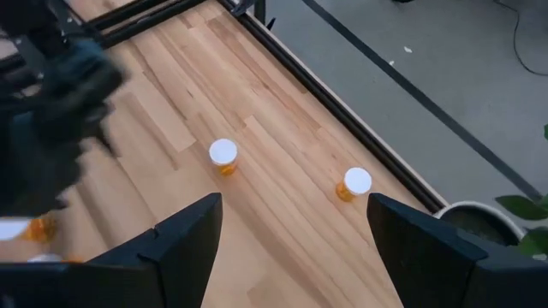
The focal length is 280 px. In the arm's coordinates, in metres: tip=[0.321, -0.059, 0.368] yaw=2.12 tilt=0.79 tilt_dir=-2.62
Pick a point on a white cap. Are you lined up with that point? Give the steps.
White cap: pixel (356, 176)
Going straight down, the gripper lands at: (272, 263)
Error right in the picture ≈ 0.135 m
Error up in the picture ≈ 0.129 m
Picture right, in the arm's axes = (cos(yaw), sin(yaw)) = (cos(2.12), sin(2.12)) = (-0.522, 0.853)
Picture up, in the arm's axes = (-sin(yaw), cos(yaw)) = (-0.853, -0.522)
Move = error right × picture right + error up × picture up = 0.135 × (-0.522, 0.853) + 0.129 × (-0.853, -0.522) = (-0.181, 0.048) m
New position = tip + move = (0.321, -0.059) + (-0.181, 0.048) = (0.140, -0.011) m
Length of the move = √((-0.181)² + 0.048²) = 0.187 m
Lined up (within 0.02 m)? 0.187 ≥ 0.02, so no
